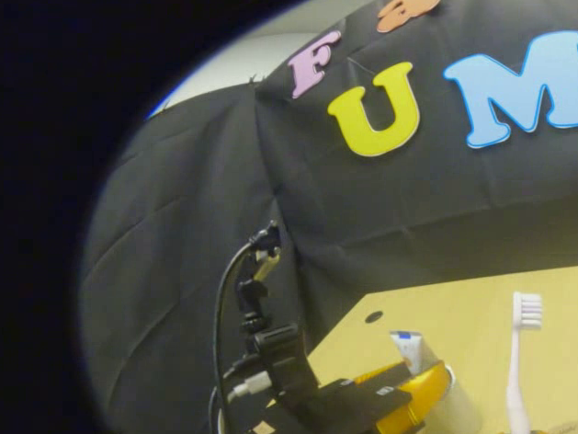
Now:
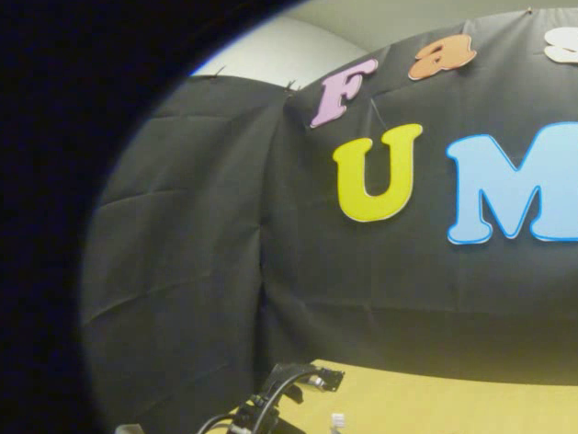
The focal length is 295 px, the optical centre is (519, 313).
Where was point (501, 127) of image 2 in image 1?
[490, 46]
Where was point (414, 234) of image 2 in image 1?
[433, 150]
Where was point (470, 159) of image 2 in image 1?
[470, 75]
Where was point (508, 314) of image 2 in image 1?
[545, 204]
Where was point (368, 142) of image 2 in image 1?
[359, 89]
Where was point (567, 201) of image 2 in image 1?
[577, 92]
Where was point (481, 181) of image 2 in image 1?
[487, 90]
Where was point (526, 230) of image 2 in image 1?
[543, 122]
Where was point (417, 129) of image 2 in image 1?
[407, 65]
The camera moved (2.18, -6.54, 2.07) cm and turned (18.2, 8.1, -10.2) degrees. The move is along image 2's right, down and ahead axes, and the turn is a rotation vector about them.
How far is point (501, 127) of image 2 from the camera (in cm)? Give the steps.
Same point in image 1: (490, 46)
Lens distortion: too large to triangulate
Depth by eye ≈ 56.5 cm
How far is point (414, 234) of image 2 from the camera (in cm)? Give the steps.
Same point in image 1: (433, 150)
Lens distortion: too large to triangulate
Depth by eye ≈ 68.3 cm
